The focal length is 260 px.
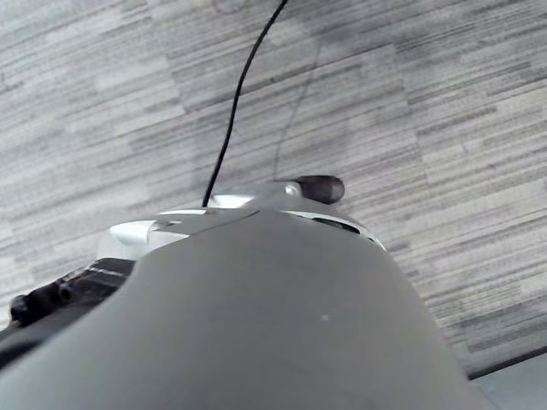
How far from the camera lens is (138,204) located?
602 mm

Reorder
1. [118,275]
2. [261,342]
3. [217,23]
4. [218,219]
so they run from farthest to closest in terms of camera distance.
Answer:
[217,23] → [218,219] → [118,275] → [261,342]

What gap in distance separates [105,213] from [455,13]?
35.71 inches

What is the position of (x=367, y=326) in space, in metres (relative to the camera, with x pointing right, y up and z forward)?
(0.029, -0.037, 0.085)

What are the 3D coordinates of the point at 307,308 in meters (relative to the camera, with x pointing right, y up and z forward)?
(0.008, -0.029, 0.077)

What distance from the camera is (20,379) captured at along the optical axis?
0.061 m

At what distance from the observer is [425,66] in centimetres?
57.5

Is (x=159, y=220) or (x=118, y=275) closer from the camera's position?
(x=118, y=275)

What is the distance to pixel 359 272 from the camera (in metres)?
0.114

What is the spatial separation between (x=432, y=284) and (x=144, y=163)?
743mm

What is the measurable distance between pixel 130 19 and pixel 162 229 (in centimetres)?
65.9

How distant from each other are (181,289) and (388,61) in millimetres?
669

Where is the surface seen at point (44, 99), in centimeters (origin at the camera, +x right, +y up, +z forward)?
(-53.9, 25.9, 58.7)

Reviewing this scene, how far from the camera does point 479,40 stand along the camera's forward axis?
0.569 metres

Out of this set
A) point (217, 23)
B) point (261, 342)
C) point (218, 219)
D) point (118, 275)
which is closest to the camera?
point (261, 342)

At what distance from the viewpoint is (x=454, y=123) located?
0.589m

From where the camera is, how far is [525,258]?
24.69 inches

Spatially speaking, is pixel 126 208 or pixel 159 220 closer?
pixel 159 220

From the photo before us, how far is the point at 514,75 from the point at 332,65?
16.25 inches

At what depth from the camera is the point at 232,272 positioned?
3.28 inches

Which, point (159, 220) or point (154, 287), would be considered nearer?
point (154, 287)

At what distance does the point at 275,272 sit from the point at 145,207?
0.602 m

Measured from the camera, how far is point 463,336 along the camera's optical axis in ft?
2.086
